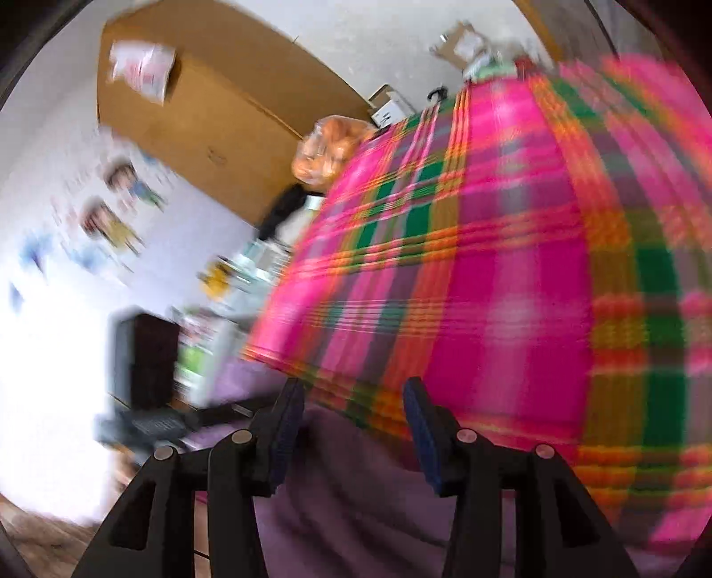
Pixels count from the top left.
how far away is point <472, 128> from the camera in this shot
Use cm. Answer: 25.2 centimetres
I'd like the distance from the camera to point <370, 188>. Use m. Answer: 0.359 metres
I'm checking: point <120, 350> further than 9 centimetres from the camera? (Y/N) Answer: Y
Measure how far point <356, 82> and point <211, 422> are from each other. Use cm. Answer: 151.3 centimetres
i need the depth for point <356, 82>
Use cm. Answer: 102.0 centimetres
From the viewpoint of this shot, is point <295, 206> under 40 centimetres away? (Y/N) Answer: N
